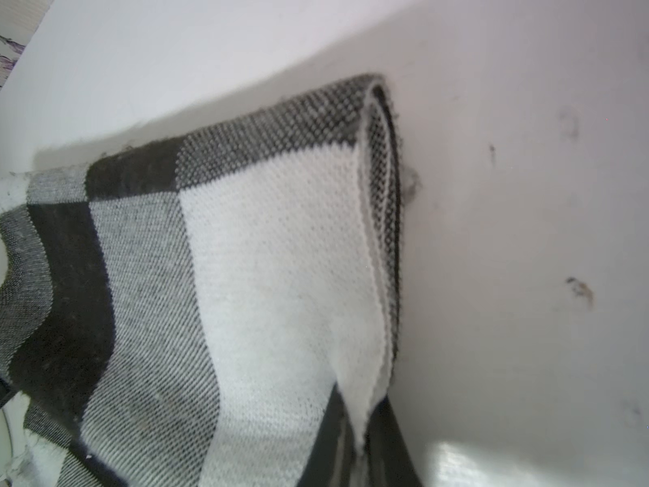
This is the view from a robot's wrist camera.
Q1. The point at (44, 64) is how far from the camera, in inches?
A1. Close to 8.1 in.

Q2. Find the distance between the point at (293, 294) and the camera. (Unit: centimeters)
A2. The point at (293, 294) sits about 8.8 cm away.

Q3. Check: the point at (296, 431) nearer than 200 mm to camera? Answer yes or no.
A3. Yes.

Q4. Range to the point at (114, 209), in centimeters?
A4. It's 12.2 cm away.

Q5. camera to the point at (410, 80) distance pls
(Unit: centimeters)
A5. Its depth is about 8.0 cm.

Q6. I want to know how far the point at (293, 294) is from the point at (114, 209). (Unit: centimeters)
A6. Estimated: 8.9 cm.

